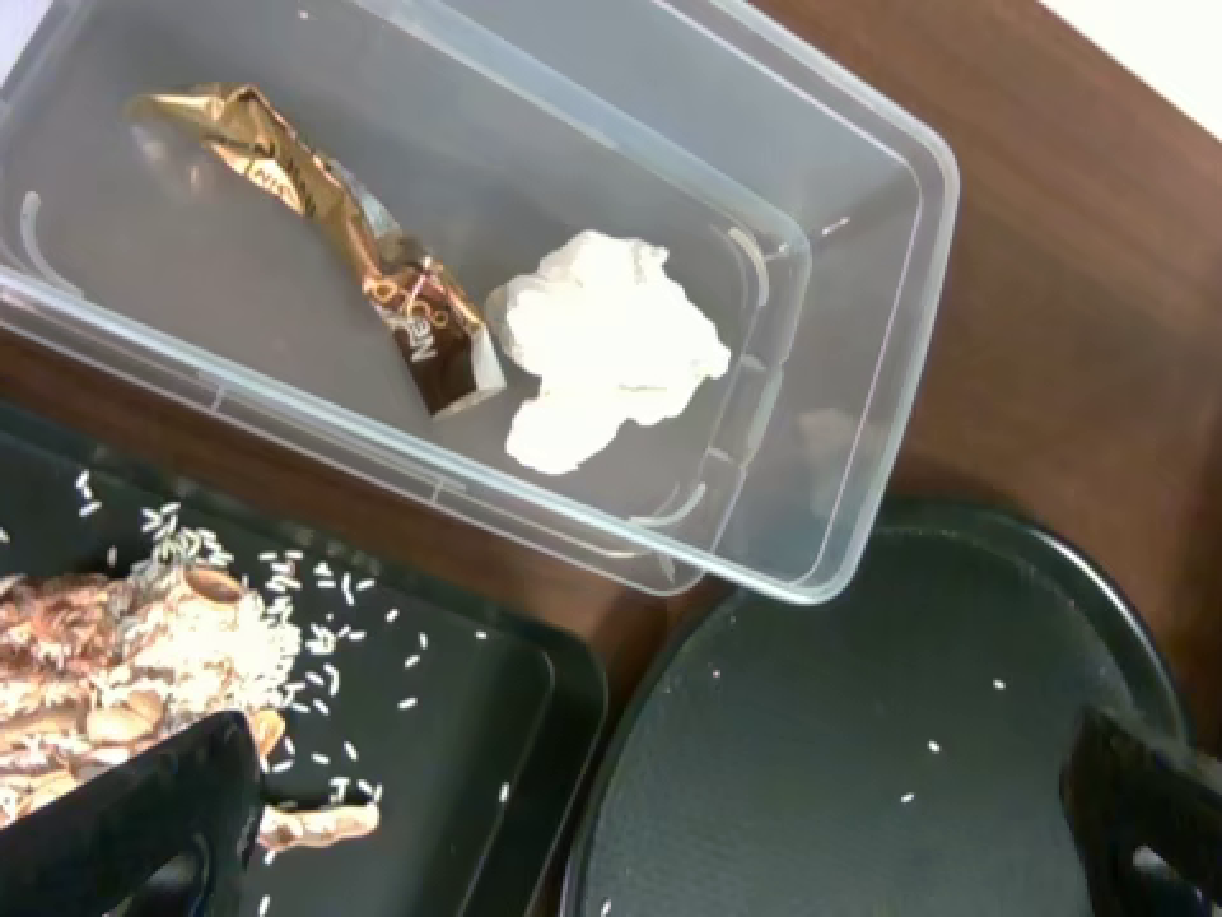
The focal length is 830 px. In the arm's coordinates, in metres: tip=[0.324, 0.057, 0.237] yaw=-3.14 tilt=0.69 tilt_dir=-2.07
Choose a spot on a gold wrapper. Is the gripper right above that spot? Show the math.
Gold wrapper: pixel (416, 294)
Spot straight below the gripper: (430, 622)
Gap right in the picture: about -0.015 m
Gap up in the picture: about 0.121 m
Picture right, in the arm's axes = (cos(yaw), sin(yaw)) = (cos(-3.14), sin(-3.14)) = (-1.000, -0.002)
Picture up, in the arm's axes = (-sin(yaw), cos(yaw)) = (0.002, -1.000)
Move = gap right * picture right + gap up * picture up = -0.015 * (-1.000, -0.002) + 0.121 * (0.002, -1.000) = (0.015, -0.121) m
Target = tip + move = (0.324, 0.057) + (0.015, -0.121) = (0.339, -0.064) m
Distance to move = sqrt(0.015^2 + (-0.121)^2) = 0.122 m
Lined up (within 0.02 m)? 0.122 >= 0.02, so no
